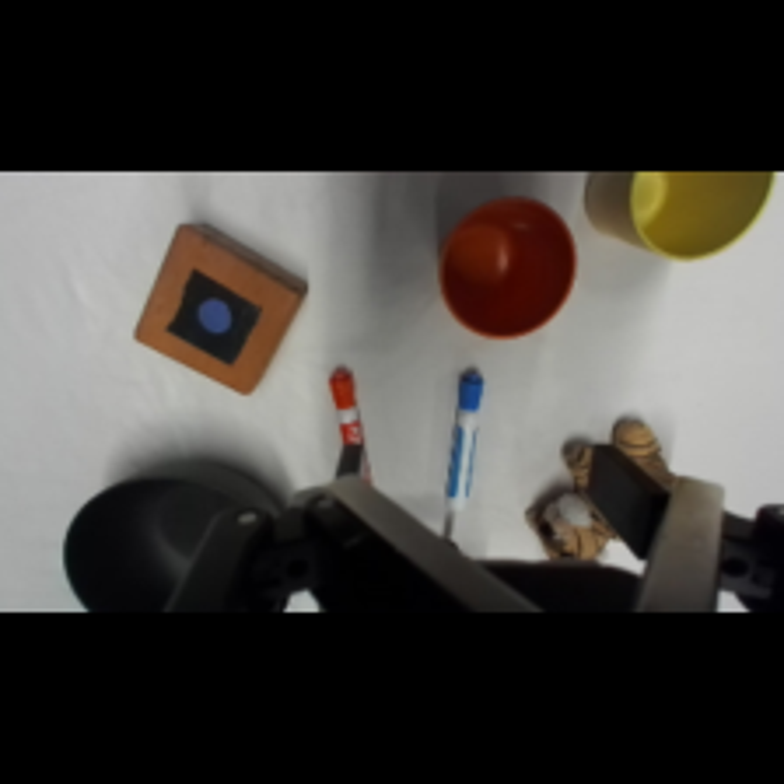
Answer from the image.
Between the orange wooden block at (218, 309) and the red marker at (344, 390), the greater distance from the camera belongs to the red marker.
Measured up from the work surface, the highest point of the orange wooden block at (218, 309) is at 39 mm.
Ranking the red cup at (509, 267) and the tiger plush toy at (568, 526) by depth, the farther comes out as the tiger plush toy.
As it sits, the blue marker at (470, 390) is 16 mm tall.
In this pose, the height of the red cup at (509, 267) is 70 mm.
